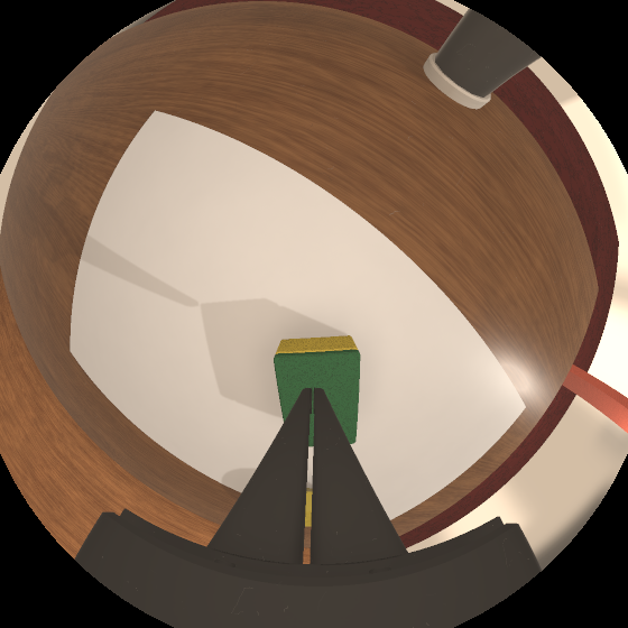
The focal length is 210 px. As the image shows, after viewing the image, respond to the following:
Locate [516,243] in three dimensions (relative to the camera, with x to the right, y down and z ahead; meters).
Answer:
(0.231, -0.080, 0.156)

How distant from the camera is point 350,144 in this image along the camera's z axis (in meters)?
0.140

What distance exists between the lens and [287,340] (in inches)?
6.81

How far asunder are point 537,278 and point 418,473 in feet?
1.058

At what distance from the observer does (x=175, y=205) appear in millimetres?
149

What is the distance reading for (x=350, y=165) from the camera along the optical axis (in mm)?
146

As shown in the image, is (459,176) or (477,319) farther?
(477,319)

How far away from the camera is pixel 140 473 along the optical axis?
0.258 m

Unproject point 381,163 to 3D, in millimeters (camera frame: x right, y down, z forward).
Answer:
(58, -129, 144)

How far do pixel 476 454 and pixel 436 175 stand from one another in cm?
40.9

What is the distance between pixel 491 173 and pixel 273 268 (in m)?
0.257

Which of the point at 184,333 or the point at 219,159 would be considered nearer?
the point at 219,159

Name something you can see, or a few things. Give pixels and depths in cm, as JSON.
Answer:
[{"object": "sponge", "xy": [321, 370], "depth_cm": 14.5}]

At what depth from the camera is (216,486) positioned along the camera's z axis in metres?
0.242

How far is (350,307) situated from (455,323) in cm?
10.9

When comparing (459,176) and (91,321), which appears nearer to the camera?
(459,176)

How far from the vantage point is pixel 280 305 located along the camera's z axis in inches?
6.75

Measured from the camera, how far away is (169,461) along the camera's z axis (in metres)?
0.233
